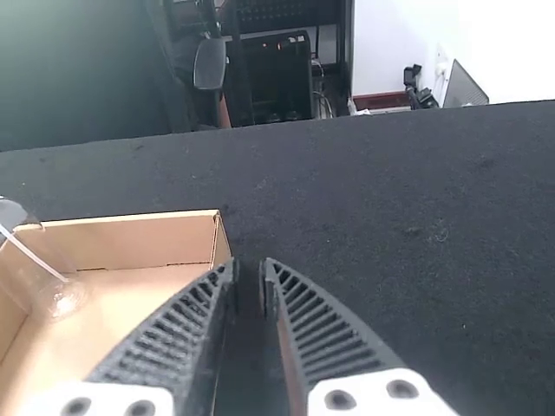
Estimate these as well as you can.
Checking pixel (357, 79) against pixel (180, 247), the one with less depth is pixel (180, 247).
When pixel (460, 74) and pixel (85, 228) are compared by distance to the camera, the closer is pixel (85, 228).
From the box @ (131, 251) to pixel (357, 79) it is 184.3 cm.
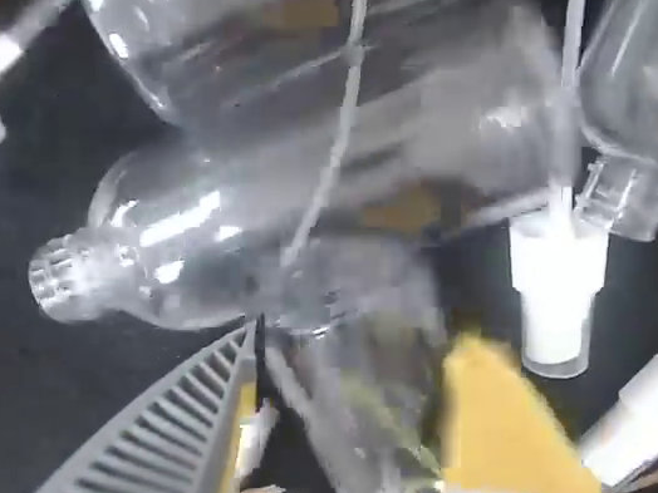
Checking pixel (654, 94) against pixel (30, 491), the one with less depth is pixel (654, 94).
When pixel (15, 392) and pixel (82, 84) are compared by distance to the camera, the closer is pixel (82, 84).
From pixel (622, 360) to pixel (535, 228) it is 6.1 cm.
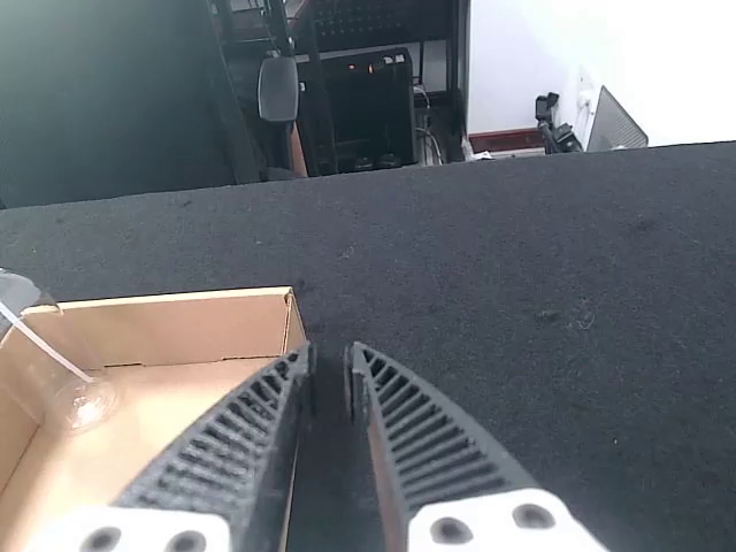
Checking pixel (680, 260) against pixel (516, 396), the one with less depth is pixel (516, 396).
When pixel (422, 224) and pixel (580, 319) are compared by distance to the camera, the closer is pixel (580, 319).
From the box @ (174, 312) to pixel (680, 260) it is 28.6 cm.
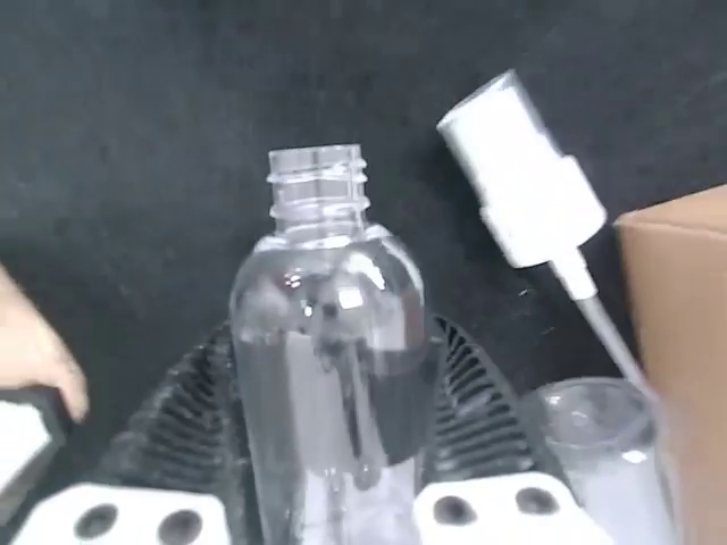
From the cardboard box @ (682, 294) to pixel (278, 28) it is 11.8 cm.
